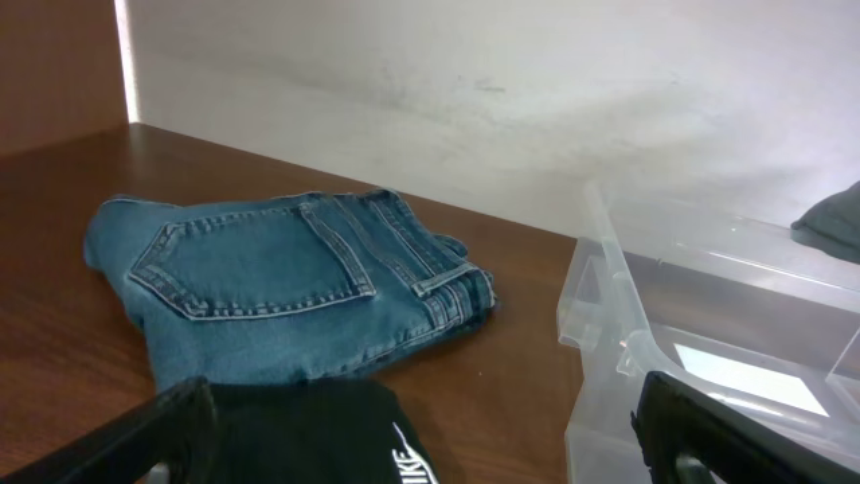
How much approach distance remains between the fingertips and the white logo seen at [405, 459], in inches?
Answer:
4 in
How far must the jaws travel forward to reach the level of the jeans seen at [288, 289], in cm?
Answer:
19 cm
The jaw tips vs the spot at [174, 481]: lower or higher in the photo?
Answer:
higher
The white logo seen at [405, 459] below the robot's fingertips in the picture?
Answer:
yes
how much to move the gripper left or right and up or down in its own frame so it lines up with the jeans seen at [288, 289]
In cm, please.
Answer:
left 10 cm, down 9 cm
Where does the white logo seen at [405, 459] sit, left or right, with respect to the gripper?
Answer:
left
